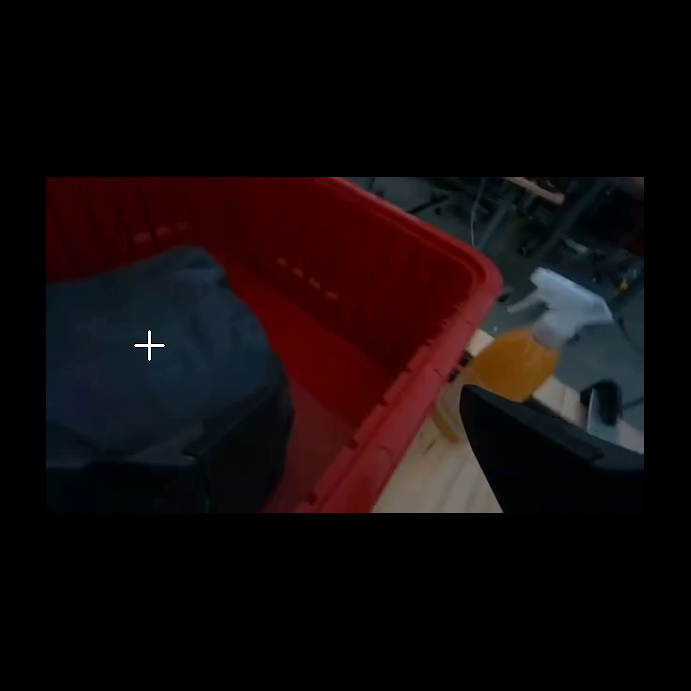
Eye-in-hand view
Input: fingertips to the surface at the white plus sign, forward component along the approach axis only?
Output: Roughly 16.1 cm ahead of the tips.
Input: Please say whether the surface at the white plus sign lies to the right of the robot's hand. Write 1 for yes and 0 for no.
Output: 0
